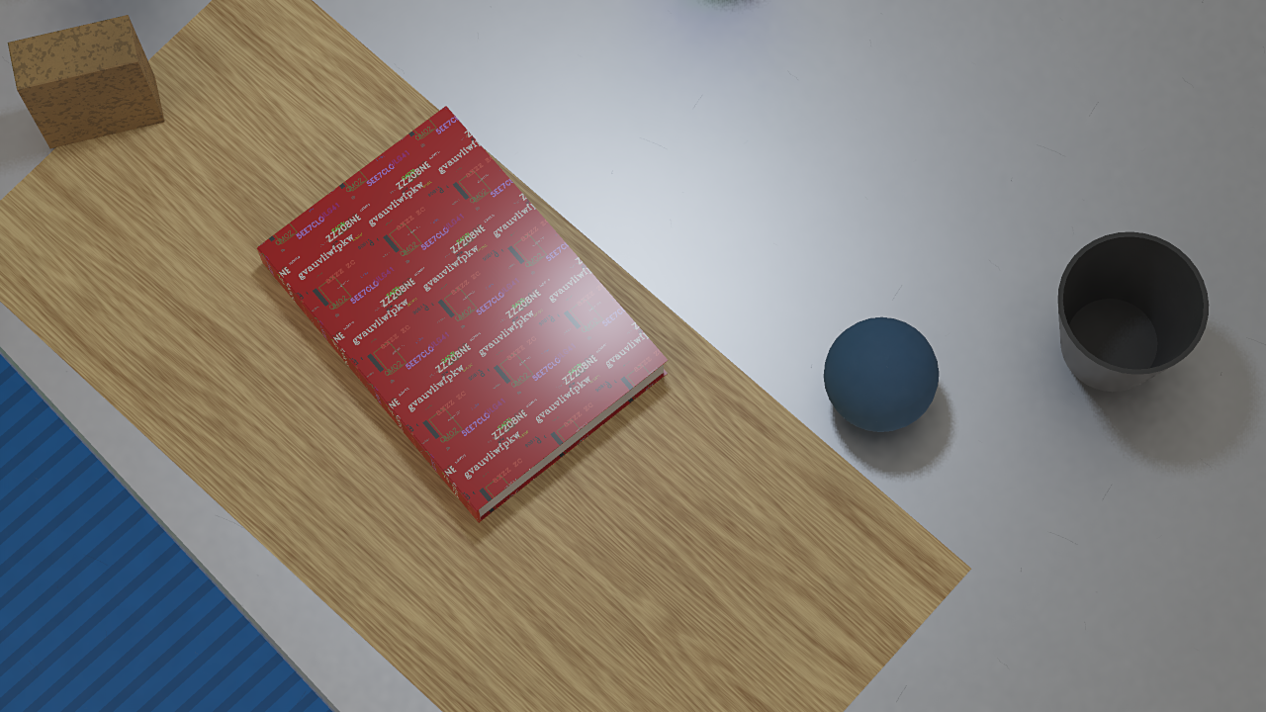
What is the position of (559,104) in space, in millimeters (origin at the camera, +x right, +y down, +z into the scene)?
(-45, -155, 1613)

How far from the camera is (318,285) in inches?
60.98

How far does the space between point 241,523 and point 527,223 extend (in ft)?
0.800

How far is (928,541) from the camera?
1.527 metres

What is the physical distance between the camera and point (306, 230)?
1.559 meters

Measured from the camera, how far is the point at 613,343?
1537mm

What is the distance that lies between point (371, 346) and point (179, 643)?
2.762 ft

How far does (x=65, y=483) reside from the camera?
2.345 meters

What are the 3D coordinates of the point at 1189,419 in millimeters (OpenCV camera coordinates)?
(329, 38, 1550)

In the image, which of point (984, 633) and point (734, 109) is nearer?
point (984, 633)

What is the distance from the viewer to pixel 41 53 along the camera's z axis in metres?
1.525

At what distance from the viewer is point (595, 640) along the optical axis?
1.510 metres

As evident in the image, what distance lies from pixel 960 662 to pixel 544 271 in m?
0.333

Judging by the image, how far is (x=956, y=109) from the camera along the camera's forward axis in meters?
1.611

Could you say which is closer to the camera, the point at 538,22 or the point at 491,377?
the point at 491,377

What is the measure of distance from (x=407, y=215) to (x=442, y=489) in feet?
0.542
